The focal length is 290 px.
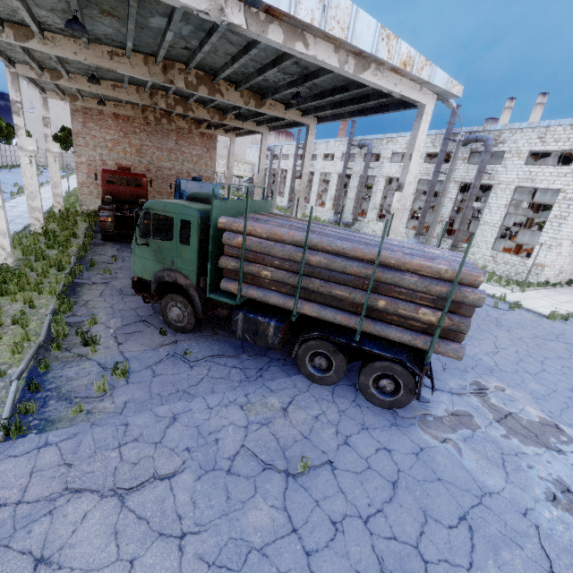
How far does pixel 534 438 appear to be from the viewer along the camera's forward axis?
6.54 metres

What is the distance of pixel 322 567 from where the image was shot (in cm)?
376

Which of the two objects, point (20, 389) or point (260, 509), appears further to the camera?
point (20, 389)

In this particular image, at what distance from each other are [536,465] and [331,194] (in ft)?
131

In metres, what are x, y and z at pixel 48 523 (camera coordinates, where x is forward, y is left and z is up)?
(3.78, 3.13, -3.12)

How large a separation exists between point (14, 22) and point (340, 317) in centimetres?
1371

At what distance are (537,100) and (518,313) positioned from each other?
85.9 meters

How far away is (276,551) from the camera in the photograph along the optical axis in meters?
3.85

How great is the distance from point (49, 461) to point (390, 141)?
122 feet

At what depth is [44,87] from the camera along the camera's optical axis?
59.5 ft

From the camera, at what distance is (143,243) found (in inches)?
305

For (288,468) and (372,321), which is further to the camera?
(372,321)

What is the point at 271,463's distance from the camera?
4.95m

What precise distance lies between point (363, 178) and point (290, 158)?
70.3 feet

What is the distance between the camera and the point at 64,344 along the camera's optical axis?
7273 millimetres

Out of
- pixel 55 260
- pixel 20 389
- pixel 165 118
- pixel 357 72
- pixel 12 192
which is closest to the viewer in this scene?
pixel 20 389

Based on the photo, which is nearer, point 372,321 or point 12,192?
point 372,321

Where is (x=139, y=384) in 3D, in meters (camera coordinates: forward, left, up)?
(6.34, 3.26, -2.17)

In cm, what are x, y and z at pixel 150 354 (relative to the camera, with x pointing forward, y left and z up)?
(732, 347, -173)

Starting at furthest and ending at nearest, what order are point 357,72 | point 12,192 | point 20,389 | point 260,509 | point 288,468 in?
point 12,192
point 357,72
point 20,389
point 288,468
point 260,509

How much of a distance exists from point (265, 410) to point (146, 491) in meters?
2.50

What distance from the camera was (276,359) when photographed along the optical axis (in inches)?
314

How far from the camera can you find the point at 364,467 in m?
5.21
